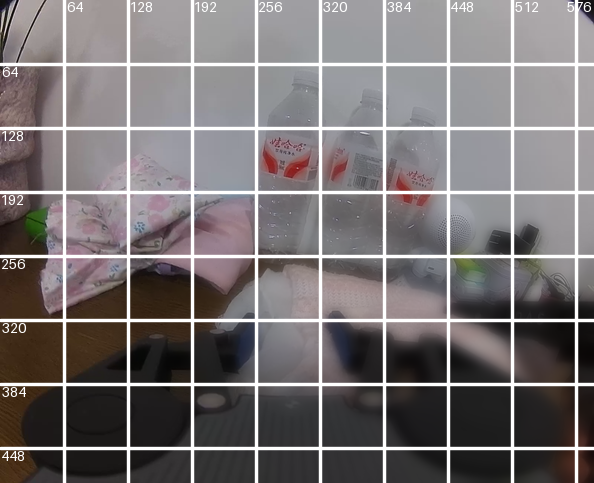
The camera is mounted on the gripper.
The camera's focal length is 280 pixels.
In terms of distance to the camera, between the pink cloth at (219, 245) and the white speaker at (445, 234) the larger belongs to the white speaker.
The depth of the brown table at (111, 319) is 18.5 centimetres.
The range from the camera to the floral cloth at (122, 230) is 20.9 centimetres.
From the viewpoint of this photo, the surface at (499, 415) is 4.5 centimetres away.
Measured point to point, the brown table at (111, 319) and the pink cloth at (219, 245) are 12.7 centimetres apart.
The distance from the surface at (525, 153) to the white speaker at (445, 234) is 25.4 centimetres.
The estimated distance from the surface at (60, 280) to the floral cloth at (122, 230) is 7.5 centimetres.
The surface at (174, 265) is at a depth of 23.6 centimetres.
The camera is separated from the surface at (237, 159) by 33.0 centimetres.
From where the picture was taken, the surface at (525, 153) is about 33.7 centimetres away.
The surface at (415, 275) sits 36.7 centimetres from the camera.
